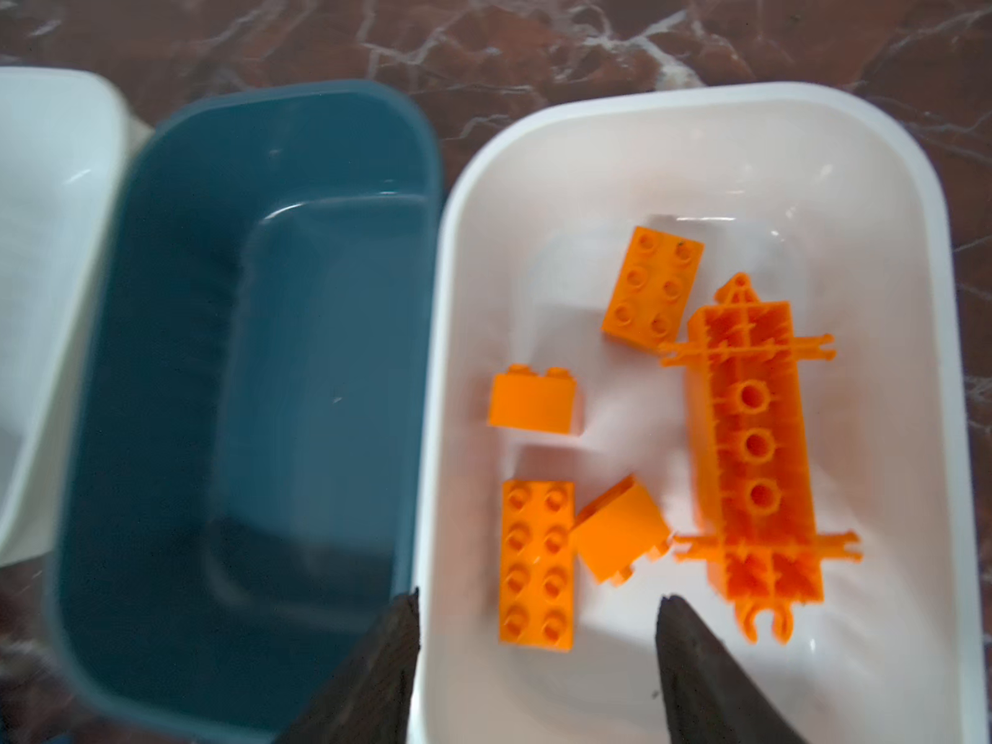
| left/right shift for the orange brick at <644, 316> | Right: 5.2 cm. |
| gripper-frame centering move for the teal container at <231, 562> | Left: 16.0 cm, then down: 10.0 cm. |
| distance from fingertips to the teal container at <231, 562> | 21.4 cm. |
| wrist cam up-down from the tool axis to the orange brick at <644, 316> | Up: 2.6 cm. |
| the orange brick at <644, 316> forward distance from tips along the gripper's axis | 11.3 cm. |
